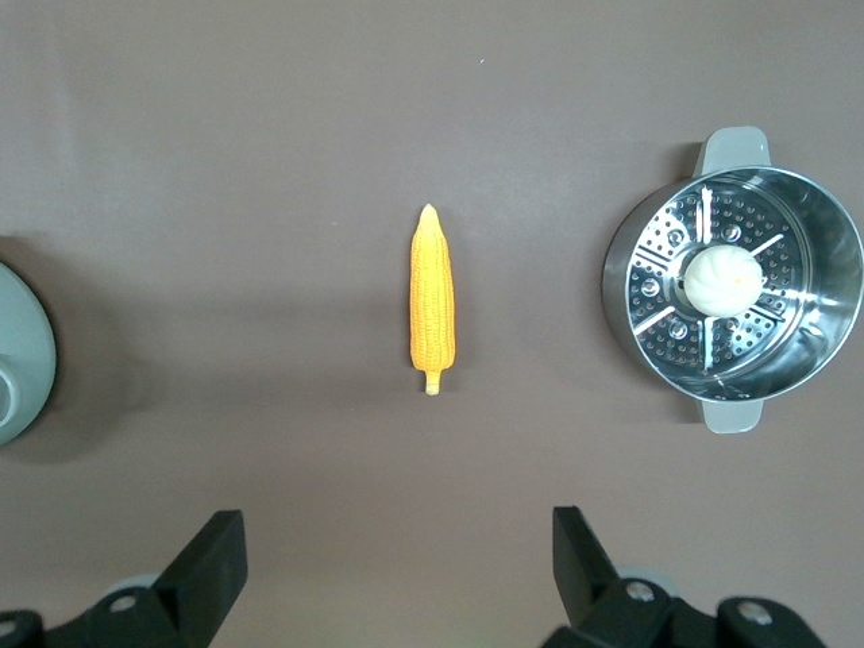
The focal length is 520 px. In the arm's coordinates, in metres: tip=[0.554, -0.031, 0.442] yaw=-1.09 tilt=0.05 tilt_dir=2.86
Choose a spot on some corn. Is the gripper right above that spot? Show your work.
Corn: pixel (434, 307)
Where the gripper would land: (434, 326)
Offset right in the image ≈ -0.001 m
Offset up in the image ≈ 0.021 m
Image right, in the arm's axes = (cos(yaw), sin(yaw)) = (cos(-1.09), sin(-1.09)) = (0.462, -0.887)
Image up, in the arm's axes = (-sin(yaw), cos(yaw)) = (0.887, 0.462)
Move = offset right · image right + offset up · image up = -0.001 · (0.462, -0.887) + 0.021 · (0.887, 0.462) = (0.018, 0.011) m
Target = tip + move = (0.554, -0.031) + (0.018, 0.011) = (0.572, -0.020) m
Distance to move = √(0.018² + 0.011²) = 0.021 m
Lined up (within 0.02 m)? 0.021 ≥ 0.02, so no
